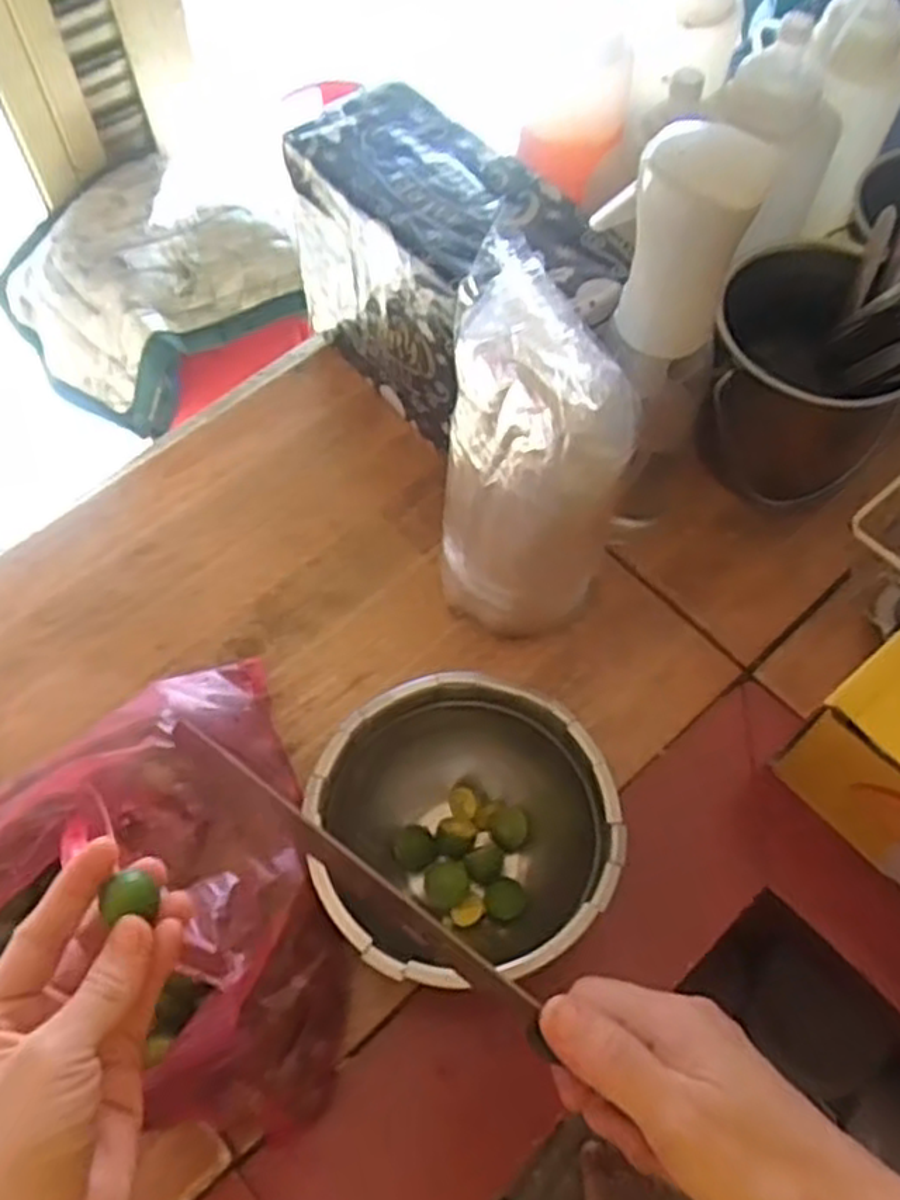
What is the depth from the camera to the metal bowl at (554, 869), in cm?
50.9
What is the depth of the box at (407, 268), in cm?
62.4
